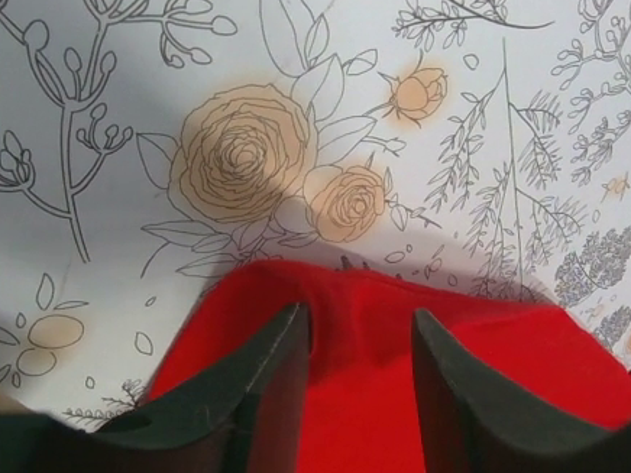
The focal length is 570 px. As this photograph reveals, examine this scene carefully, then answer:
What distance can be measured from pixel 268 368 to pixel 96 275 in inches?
2.68

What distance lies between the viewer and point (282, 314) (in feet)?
0.434

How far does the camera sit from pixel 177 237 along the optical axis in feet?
0.497

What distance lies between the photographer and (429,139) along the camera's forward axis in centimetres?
17.8

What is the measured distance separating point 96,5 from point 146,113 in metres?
0.024

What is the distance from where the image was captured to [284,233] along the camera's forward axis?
0.555ft

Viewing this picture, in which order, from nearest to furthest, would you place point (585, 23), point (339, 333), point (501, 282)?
point (339, 333) → point (585, 23) → point (501, 282)

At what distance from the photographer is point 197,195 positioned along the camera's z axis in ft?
0.486

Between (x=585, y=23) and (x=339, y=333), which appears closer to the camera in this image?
(x=339, y=333)

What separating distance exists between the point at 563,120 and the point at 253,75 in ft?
0.425

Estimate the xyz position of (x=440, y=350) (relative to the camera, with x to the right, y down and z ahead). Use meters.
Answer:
(0.024, 0.021, 0.105)

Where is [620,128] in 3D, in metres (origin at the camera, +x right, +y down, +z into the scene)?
(0.130, -0.046, 0.232)

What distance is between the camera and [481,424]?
0.070m

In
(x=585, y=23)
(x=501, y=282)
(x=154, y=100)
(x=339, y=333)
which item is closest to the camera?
(x=154, y=100)

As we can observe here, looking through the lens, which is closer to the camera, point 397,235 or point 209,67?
point 209,67

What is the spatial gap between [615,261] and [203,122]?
0.831 feet

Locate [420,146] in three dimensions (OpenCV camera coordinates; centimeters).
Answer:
(3.3, -2.8, 17.8)

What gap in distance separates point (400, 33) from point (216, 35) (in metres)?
0.052

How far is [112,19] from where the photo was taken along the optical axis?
11.7cm

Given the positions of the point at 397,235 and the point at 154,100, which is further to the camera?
the point at 397,235

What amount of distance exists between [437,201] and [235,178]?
0.078 meters

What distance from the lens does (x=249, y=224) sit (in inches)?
6.35

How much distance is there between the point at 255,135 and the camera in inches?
5.78
